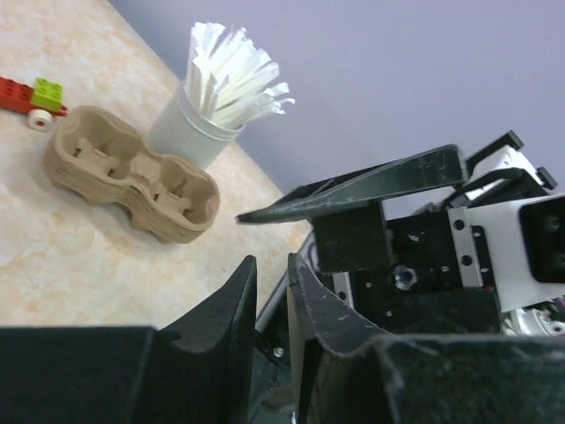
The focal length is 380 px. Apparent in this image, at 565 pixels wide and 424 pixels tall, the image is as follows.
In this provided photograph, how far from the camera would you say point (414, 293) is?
23.0cm

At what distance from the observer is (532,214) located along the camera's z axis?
0.203 meters

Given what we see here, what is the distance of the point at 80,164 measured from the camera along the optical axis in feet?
1.358

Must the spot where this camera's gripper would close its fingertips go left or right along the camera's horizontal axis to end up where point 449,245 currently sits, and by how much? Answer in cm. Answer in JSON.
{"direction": "right", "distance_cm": 10.3}

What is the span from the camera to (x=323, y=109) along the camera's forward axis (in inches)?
30.55

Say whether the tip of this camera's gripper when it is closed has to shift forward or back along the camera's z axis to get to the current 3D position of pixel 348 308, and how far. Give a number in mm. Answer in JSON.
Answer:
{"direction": "back", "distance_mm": 58}

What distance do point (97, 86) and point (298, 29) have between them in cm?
37.9

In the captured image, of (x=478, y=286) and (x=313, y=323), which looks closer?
(x=313, y=323)

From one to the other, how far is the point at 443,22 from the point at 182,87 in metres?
0.454

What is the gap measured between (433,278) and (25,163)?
0.475 m

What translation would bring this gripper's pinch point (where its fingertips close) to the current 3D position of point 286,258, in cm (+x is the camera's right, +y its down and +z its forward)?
(1.1, 6.6, 56.0)

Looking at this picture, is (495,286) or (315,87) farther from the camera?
(315,87)

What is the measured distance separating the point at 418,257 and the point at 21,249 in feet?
1.310

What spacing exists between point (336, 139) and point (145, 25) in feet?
1.614

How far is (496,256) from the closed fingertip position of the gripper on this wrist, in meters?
0.140

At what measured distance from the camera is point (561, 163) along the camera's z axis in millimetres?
681

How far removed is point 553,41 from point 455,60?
14.3 centimetres

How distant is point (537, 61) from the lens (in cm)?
62.8

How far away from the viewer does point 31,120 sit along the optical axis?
1.565 ft

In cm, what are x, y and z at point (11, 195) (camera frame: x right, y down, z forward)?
(-31.1, -1.9, 42.4)

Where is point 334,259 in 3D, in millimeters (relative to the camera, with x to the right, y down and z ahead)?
(33, 31, 250)

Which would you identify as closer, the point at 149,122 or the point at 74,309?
the point at 74,309

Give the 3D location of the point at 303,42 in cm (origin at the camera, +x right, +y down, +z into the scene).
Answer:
(4.0, -32.5, 73.3)

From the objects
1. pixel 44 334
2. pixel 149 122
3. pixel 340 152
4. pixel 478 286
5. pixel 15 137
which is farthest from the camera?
pixel 340 152

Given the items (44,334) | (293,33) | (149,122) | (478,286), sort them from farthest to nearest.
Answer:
(293,33) → (149,122) → (478,286) → (44,334)

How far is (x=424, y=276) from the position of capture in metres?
0.235

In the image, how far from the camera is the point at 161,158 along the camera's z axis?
503mm
